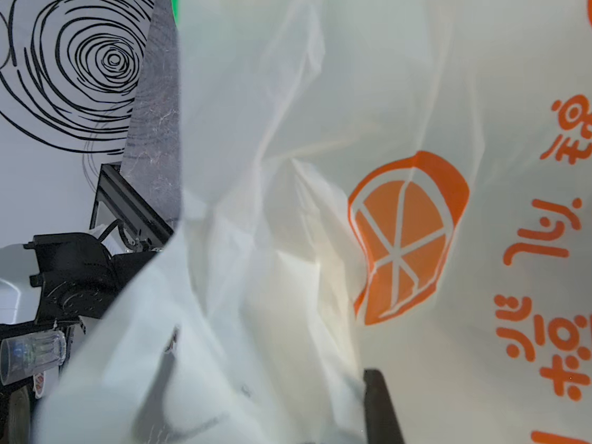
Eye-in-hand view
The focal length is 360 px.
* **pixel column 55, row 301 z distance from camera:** 427 millimetres
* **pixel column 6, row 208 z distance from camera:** 687 millimetres
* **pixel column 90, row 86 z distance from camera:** 673 millimetres
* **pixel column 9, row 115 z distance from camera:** 633 millimetres
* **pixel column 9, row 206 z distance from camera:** 688 millimetres
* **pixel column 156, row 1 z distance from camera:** 598 millimetres
